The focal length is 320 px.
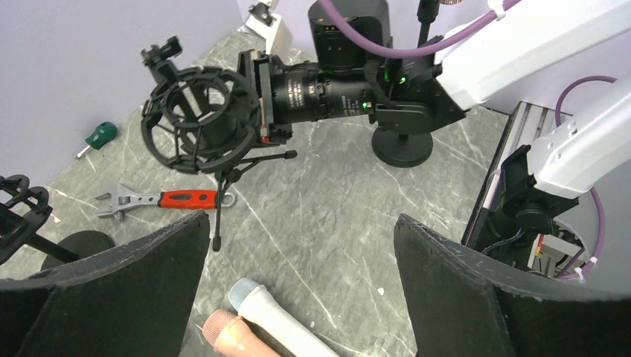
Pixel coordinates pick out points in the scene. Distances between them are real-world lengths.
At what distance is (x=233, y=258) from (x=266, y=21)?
337 millimetres

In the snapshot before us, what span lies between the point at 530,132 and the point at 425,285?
2.020 ft

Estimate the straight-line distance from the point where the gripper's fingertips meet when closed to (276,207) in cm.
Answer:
39.9

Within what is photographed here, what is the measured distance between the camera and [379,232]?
0.50m

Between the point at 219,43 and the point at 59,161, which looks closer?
the point at 59,161

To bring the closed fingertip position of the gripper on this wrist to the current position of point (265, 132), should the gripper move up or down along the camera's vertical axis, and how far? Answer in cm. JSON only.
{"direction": "up", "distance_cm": 6.7}

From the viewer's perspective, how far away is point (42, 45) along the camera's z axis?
0.52 m

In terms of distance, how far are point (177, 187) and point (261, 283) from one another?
0.24 metres

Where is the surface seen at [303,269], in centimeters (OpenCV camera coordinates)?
(-1.6, 13.3, 48.0)

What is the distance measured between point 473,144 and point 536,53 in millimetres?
373

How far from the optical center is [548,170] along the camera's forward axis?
13.48 inches

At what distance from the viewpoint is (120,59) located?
636mm

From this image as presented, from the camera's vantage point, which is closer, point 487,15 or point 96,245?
point 487,15

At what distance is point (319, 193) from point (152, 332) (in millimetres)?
460

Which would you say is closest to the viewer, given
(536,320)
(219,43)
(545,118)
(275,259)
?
(536,320)

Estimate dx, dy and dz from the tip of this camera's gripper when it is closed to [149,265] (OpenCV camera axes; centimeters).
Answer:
(-4.2, 0.7, -5.7)

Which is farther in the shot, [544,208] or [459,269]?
[544,208]

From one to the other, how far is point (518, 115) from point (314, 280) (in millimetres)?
500

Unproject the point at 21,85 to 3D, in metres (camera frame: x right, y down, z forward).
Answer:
(-0.477, -0.156, 0.518)

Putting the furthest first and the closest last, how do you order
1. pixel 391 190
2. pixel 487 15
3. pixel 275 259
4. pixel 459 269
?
1. pixel 391 190
2. pixel 275 259
3. pixel 487 15
4. pixel 459 269

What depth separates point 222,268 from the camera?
19.33 inches

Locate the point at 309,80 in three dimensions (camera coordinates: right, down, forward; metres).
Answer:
(-0.006, -0.102, 0.327)

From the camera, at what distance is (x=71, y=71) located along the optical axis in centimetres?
57.1

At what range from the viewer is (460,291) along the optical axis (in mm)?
83

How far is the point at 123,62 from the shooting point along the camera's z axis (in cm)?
64.5

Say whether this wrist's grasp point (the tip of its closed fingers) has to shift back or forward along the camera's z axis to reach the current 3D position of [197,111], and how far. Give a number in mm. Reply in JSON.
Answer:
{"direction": "forward", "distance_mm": 149}

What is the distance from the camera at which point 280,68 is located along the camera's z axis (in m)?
0.34
